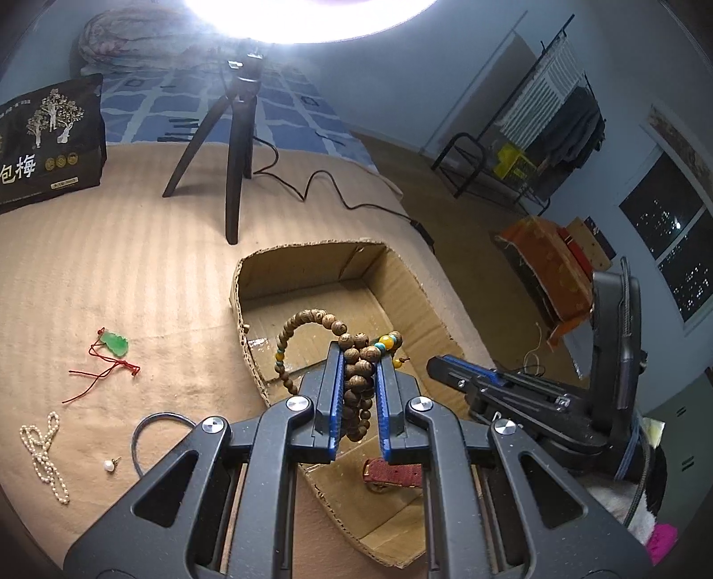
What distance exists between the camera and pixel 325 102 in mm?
801

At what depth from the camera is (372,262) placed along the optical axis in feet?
1.002

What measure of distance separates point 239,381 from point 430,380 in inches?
7.40

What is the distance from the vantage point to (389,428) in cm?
7.0

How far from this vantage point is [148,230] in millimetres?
233

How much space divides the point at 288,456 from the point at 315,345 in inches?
7.44

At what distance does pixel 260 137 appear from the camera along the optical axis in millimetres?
461

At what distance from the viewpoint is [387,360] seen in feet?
0.364

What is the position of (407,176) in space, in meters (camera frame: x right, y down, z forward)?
(0.296, -0.615, 1.510)

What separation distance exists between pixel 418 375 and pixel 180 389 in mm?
231

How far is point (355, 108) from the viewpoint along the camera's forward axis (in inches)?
57.39

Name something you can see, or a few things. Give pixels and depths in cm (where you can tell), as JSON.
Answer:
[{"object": "red-strapped watch", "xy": [391, 471], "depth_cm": 15.3}, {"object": "ring-light tripod", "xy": [233, 156]}, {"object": "dark ring cord", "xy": [151, 427]}, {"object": "black bag", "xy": [49, 143]}, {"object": "pearl necklace", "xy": [42, 454]}, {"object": "brown wooden bead string", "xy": [356, 378]}]

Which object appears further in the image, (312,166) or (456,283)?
(456,283)

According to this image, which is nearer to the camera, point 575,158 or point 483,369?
point 483,369

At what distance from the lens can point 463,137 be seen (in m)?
1.726

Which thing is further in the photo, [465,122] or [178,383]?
[465,122]

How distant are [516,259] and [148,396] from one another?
66.46 inches

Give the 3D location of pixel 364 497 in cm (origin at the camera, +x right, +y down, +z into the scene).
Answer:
(0.6, 17.8, 17.5)
